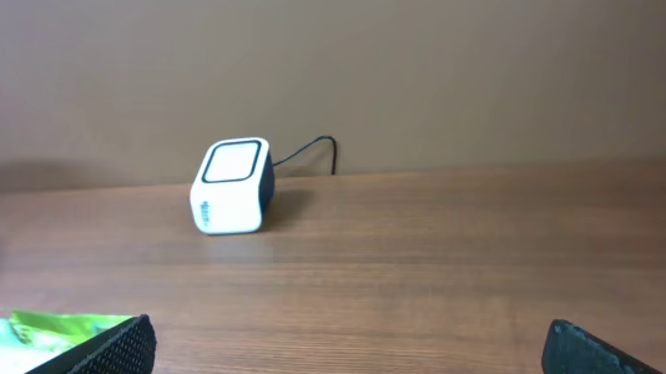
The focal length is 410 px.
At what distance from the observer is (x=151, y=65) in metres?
0.622

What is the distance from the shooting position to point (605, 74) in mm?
513

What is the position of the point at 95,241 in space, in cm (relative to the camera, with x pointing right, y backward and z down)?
(-31.9, -55.3, 7.3)

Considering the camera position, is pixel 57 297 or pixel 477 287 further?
pixel 57 297

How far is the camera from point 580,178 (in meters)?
0.518

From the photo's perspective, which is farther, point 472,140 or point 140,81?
point 140,81

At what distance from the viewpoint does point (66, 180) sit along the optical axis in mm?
754

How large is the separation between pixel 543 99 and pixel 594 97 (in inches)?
2.59

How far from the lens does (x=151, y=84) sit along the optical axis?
2.088 feet

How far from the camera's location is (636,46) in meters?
0.493

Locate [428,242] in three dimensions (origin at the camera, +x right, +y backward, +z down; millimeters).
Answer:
(105, -441, 61)

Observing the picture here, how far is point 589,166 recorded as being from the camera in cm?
54.3

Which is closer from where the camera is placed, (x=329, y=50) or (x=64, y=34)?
(x=329, y=50)

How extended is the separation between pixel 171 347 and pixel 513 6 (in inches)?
21.18

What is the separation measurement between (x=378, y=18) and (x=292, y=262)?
1.101 ft

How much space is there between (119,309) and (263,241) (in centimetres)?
16.5

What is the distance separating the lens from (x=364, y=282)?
39.5 centimetres

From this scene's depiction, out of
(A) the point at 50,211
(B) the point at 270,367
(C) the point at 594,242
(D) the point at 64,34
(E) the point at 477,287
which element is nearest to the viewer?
(B) the point at 270,367

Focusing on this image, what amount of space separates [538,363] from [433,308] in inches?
3.61

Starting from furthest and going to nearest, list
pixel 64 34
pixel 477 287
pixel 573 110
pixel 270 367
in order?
pixel 64 34 > pixel 573 110 > pixel 477 287 > pixel 270 367

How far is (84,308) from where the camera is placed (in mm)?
423

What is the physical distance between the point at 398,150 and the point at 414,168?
0.040 metres

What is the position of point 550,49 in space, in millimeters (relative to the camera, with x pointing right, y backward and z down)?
(283, -512, -179)
